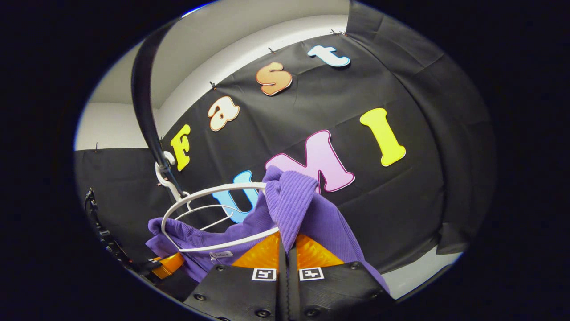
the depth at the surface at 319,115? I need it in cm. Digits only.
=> 60.9
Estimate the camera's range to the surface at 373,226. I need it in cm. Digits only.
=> 54.7
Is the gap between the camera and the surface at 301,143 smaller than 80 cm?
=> Yes
